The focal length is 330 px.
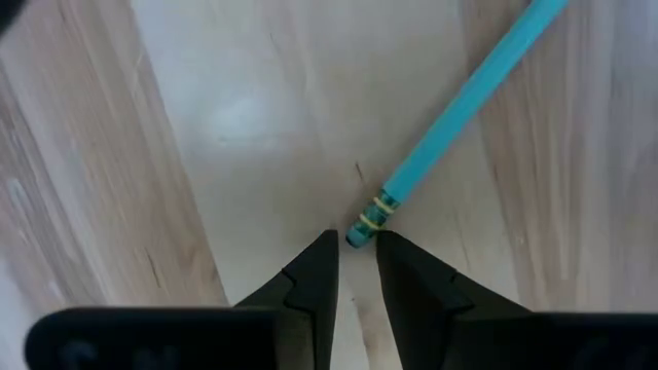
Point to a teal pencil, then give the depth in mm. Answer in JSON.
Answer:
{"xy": [463, 107], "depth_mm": 93}

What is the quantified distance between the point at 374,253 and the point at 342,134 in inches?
1.58

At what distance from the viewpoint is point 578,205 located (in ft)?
0.341

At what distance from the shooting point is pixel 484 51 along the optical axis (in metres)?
0.093

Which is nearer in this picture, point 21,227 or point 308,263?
point 308,263

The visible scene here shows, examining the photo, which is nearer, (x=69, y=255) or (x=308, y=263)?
(x=308, y=263)

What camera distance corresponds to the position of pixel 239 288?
11.3cm

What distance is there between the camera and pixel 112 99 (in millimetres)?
97

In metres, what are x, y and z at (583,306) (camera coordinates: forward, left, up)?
(0.113, -0.087, -0.041)

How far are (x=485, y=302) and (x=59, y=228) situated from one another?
0.127 meters

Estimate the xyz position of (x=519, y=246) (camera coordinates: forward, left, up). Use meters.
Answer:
(0.108, -0.061, -0.019)

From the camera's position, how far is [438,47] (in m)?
0.092

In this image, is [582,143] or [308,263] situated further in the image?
[582,143]

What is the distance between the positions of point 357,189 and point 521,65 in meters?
0.059

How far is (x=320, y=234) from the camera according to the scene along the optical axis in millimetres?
108

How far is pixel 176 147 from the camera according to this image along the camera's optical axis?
10.1 centimetres

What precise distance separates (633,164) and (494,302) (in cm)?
7.9

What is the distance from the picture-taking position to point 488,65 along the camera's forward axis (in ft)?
0.299
